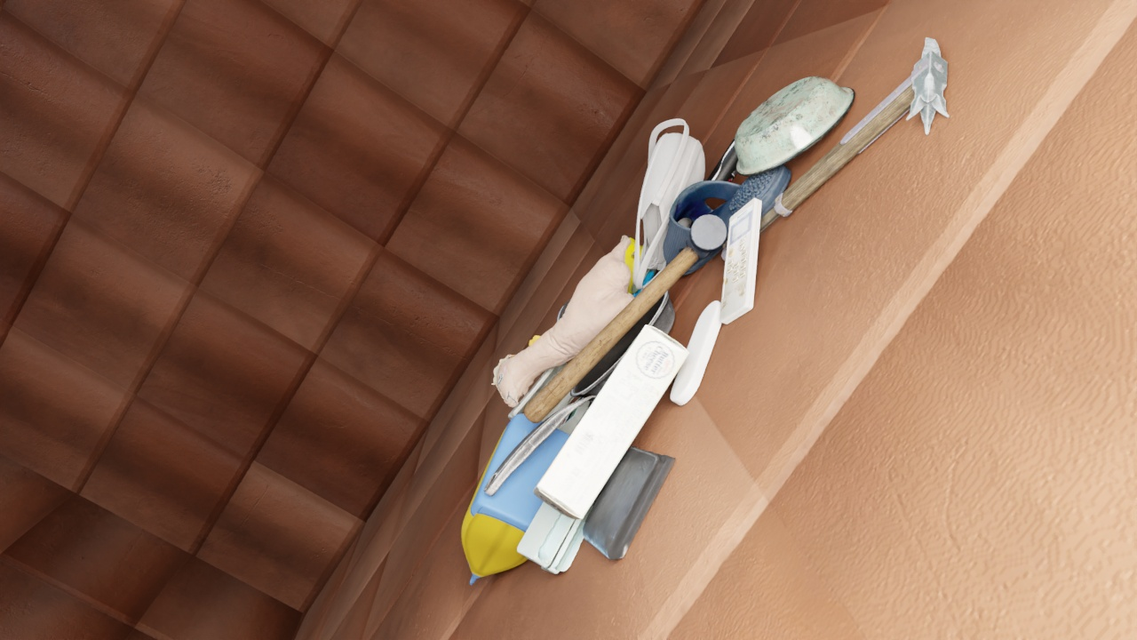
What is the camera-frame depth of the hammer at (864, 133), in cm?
84.5
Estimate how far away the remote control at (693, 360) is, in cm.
88.6
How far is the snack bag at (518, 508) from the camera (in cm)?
109.0
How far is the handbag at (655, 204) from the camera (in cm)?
117.0
